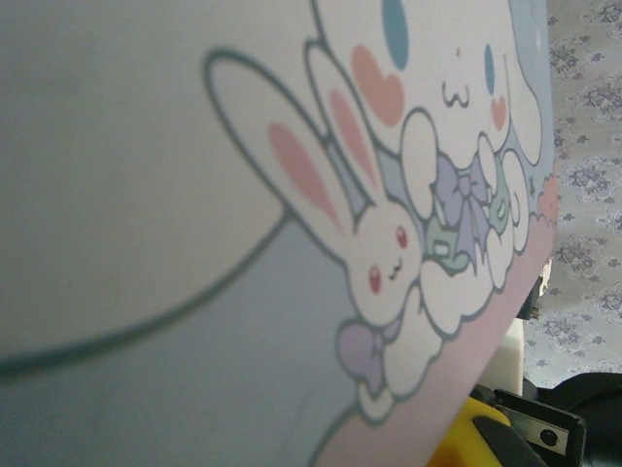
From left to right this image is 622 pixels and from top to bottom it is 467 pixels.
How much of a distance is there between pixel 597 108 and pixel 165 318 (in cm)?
65.9

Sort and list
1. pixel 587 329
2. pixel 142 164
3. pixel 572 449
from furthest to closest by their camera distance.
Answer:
pixel 587 329
pixel 572 449
pixel 142 164

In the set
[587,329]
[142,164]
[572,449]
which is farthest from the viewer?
[587,329]

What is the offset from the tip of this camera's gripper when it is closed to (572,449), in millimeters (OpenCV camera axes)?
(86, 37, 32)

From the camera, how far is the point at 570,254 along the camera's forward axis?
1.749ft

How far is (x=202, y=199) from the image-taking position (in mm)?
43

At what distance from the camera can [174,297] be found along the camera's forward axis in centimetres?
4.1

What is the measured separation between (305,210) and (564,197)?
0.609 metres

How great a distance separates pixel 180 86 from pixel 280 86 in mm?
13

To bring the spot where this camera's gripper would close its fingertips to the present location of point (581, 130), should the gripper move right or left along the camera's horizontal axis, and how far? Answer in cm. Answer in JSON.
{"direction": "right", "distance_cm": 38.0}

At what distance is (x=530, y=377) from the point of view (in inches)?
21.79

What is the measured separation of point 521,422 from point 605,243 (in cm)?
49.9

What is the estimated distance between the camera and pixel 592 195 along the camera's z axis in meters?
0.522

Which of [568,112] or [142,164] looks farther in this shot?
[568,112]

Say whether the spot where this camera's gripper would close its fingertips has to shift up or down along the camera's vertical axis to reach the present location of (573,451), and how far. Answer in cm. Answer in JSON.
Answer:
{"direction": "down", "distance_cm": 3.8}

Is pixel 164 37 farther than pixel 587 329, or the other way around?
pixel 587 329

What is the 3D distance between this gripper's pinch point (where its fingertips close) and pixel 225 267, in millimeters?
59

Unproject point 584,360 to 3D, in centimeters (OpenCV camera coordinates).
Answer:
(38.1, 17.5, 52.1)

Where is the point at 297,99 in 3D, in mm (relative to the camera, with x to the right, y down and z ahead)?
(-1, -18, 51)

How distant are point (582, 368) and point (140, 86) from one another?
656 mm

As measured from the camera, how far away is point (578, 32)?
1.748 feet

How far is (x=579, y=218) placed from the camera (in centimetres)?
52.9

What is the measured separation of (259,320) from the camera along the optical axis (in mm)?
47

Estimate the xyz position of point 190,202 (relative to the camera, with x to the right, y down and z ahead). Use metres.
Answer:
(-0.013, -0.003, 0.042)

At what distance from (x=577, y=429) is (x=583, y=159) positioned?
52.5 centimetres

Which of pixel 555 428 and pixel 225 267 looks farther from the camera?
pixel 555 428

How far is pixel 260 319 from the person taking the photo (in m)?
0.047
